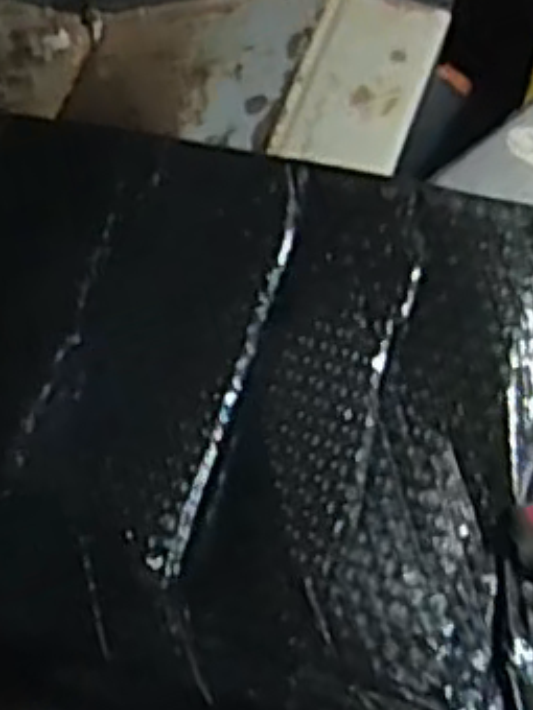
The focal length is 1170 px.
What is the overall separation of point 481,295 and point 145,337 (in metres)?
0.134

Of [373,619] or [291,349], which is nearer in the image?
[373,619]

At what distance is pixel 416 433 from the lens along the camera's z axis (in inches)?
17.87

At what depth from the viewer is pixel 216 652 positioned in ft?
1.371

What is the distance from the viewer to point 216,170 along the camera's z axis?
1.639 ft

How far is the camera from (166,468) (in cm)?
45.2

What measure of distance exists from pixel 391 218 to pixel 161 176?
0.099 meters

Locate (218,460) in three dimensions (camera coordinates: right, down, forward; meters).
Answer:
(-0.019, 0.041, 0.450)

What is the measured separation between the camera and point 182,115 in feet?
2.342

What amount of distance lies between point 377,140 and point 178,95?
0.439 feet

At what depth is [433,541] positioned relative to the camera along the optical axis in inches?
17.20

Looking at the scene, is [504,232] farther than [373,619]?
Yes

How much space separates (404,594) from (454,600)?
1.9 centimetres

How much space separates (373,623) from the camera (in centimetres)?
41.6

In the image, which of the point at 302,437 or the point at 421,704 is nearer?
the point at 421,704

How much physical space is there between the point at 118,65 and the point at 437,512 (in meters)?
0.449

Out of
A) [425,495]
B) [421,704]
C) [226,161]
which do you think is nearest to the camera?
[421,704]

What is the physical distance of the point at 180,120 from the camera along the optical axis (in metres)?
0.714

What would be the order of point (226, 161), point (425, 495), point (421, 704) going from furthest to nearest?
point (226, 161) > point (425, 495) > point (421, 704)

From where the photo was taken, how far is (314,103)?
2.233 ft

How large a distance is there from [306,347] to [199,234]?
6.6 cm

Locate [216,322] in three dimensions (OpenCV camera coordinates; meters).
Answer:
(-0.020, -0.013, 0.476)

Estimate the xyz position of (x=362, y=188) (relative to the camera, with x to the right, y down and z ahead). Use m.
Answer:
(0.039, -0.066, 0.488)
